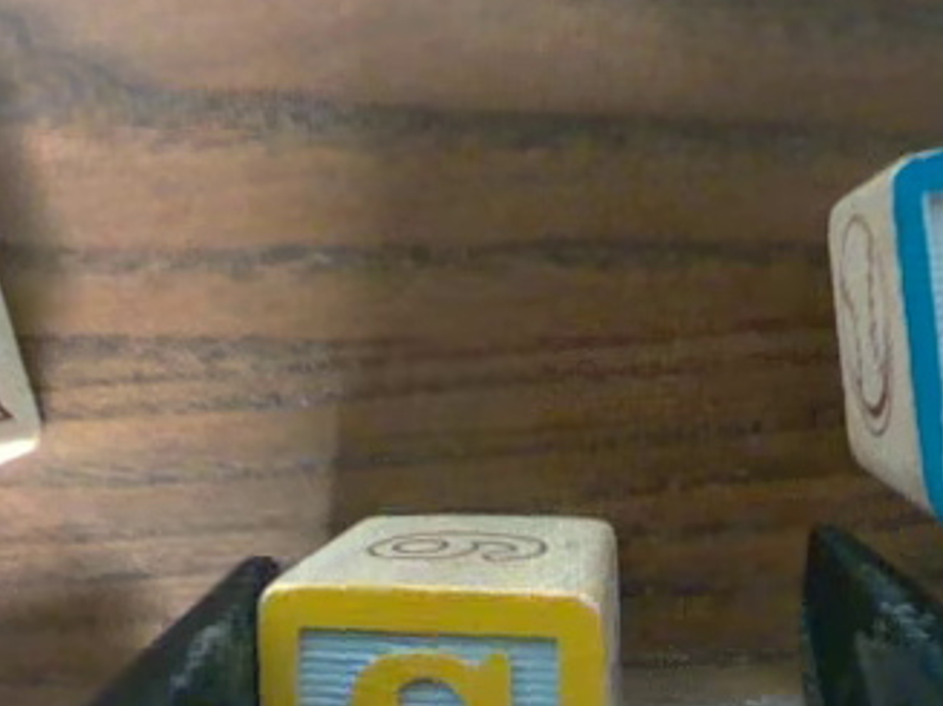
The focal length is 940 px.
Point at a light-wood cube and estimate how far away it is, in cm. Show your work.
Position in the image: (445, 620)
Edge pixels: (260, 662), (615, 662)
Apparent size = 615 - 260 = 355 px
True size ≈ 3.0 cm
Distance from the camera = focal length * true size / apparent size = 940 * 3.0 / 355 = 7.9 cm
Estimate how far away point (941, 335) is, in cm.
7.4
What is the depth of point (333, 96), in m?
0.12
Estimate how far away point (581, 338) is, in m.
0.11
